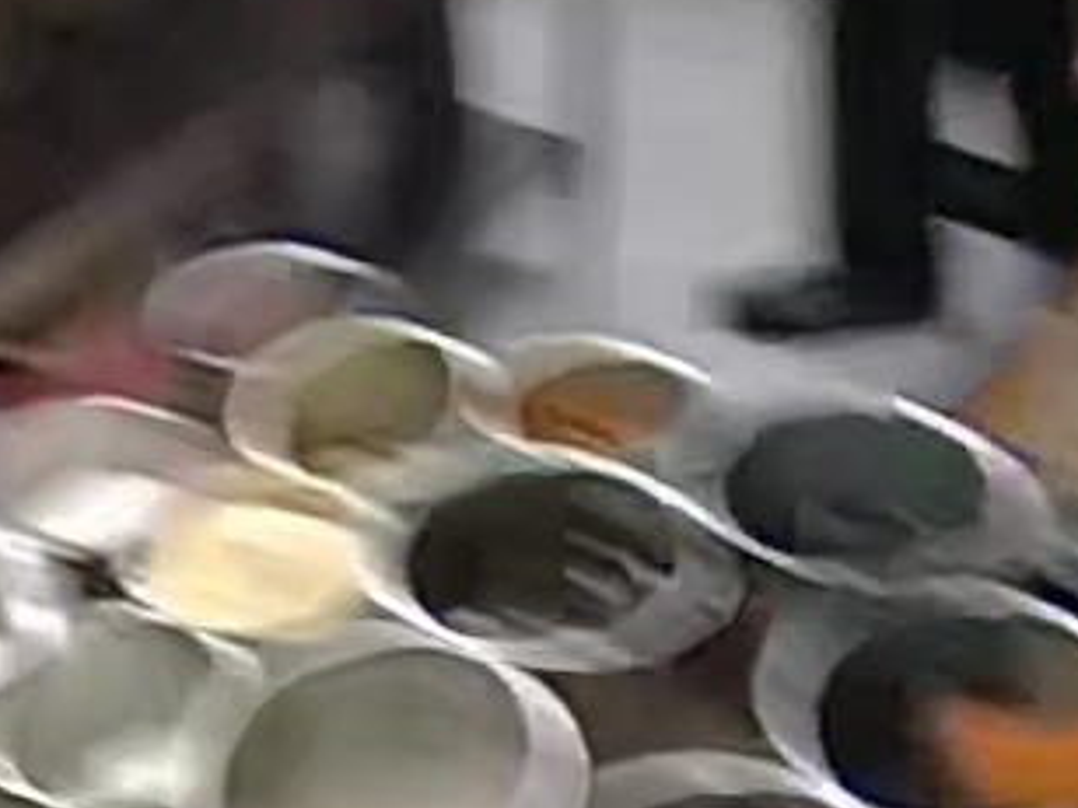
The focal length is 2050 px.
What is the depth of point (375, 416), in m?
1.039
